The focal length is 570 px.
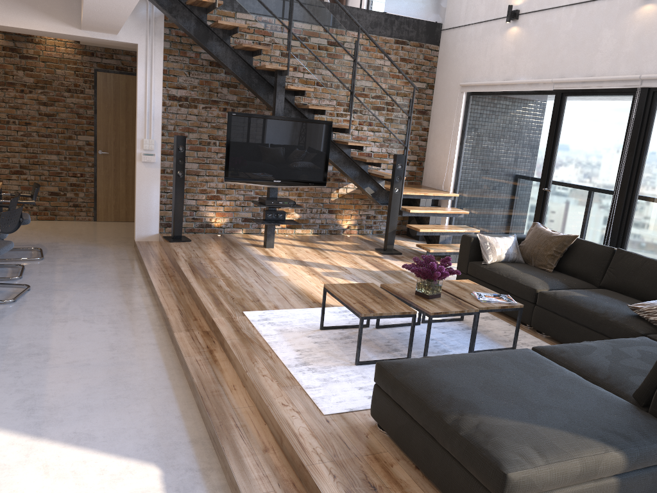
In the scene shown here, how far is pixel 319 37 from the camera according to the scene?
6.16m

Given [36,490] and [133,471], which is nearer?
[36,490]

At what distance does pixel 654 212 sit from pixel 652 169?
382 mm

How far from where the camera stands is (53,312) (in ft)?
15.1

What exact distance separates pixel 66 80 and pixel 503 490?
7729mm

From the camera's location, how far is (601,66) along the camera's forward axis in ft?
17.8

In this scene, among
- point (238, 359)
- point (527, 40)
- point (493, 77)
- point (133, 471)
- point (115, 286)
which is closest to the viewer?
point (133, 471)

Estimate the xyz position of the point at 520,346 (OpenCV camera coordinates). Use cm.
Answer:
(143, 68, 424)

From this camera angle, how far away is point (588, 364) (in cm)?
304

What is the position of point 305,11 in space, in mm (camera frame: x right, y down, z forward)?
(-241, -2585, 6031)

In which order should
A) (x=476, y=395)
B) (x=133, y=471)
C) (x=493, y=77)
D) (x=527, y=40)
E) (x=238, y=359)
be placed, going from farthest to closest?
(x=493, y=77) > (x=527, y=40) > (x=238, y=359) > (x=133, y=471) > (x=476, y=395)

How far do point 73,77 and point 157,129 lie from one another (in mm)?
2040

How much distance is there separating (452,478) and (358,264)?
412cm

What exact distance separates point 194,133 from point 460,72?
3.50 m

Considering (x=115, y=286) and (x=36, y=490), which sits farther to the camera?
(x=115, y=286)

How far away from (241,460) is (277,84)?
4567 mm

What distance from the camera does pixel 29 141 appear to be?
25.3 ft

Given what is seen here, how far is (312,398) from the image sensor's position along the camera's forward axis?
3.15 m

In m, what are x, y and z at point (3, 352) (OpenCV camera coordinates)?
(-2.18, 0.65, 3.82)

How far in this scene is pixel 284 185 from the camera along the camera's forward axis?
6.44m

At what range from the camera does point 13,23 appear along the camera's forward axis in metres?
5.85

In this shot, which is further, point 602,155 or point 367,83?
point 367,83

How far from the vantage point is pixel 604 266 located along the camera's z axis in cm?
483
